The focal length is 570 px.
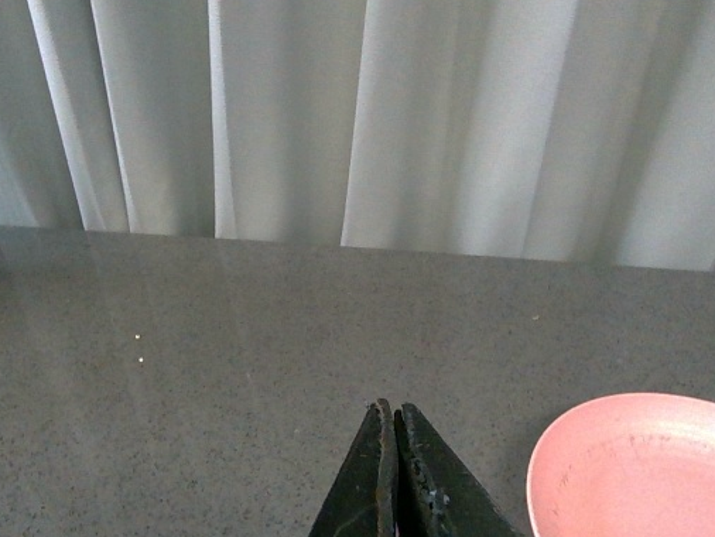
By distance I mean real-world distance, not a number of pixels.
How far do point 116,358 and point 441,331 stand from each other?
299 mm

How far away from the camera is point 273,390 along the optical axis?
456 mm

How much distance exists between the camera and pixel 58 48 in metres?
0.576

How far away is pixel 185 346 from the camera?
508 mm

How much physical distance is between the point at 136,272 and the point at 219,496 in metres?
0.346

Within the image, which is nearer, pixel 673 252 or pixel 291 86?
pixel 291 86

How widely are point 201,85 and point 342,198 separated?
198 mm

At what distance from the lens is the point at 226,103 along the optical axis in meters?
0.579

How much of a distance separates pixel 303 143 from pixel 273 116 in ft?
0.147

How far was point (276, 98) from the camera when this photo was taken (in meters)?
0.592

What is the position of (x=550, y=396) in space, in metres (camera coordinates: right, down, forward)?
(0.157, 0.104, 0.457)

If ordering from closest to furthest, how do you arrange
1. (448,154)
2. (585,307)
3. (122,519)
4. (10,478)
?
1. (122,519)
2. (10,478)
3. (585,307)
4. (448,154)

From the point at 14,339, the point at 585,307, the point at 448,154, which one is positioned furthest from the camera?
the point at 448,154

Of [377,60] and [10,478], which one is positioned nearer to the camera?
[10,478]

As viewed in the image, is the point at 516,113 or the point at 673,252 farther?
the point at 673,252

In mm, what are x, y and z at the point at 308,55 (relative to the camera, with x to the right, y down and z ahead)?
(-50, -214, 581)

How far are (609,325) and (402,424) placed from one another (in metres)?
0.519

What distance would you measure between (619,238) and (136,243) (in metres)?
0.578

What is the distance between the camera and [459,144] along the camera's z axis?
0.616m

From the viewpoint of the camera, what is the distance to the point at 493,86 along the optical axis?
578mm

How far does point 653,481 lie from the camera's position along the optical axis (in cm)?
37.9

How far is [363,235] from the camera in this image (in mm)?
665

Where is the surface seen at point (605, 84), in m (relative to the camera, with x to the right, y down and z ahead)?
(0.242, -0.180, 0.569)
